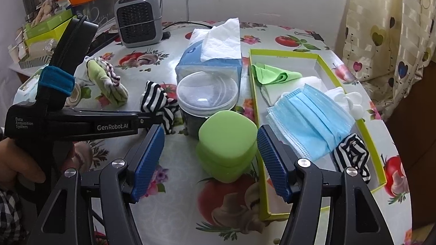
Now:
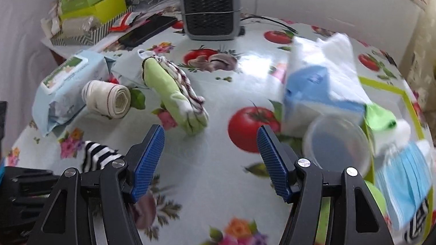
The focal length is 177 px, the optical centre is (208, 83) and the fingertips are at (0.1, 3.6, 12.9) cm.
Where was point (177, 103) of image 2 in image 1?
[103, 81]
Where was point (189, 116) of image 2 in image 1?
[112, 90]
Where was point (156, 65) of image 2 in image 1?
[94, 63]
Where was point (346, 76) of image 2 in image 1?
[228, 46]
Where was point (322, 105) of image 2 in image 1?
[195, 67]
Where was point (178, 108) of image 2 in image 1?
[104, 85]
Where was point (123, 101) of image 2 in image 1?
[76, 93]
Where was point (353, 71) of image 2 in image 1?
[237, 42]
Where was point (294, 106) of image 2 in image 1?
[178, 72]
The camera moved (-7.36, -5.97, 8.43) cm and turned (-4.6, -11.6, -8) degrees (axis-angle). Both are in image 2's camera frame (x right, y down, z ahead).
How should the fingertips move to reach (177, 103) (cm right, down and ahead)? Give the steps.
Match in image 1: (103, 81)
Lens distortion: too large to triangulate
Depth by eye ≈ 16.9 cm
Right of the camera = (x − centre x) × depth / focal length = (177 − 208) × 16.9 / 177 = -3.0 cm
Down from the camera = (y − centre y) × depth / focal length = (103 − 83) × 16.9 / 177 = 1.9 cm
From the fingertips = (right, down, depth) − fingertips = (-3.0, 1.9, 16.9) − (0.1, 3.6, 12.9) = (-3.1, -1.7, 4.0) cm
Would the fingertips close on that exact spot? no
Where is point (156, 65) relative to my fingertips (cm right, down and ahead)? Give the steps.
Match in image 1: (94, 63)
Lens distortion: too large to triangulate
Depth by eye ≈ 21.0 cm
Right of the camera ≈ -6.4 cm
Down from the camera ≈ -2.2 cm
From the fingertips = (right, down, depth) − fingertips = (-6.4, -2.2, 21.0) − (0.1, 3.6, 12.9) = (-6.5, -5.8, 8.1) cm
Would the fingertips close on that exact spot? no
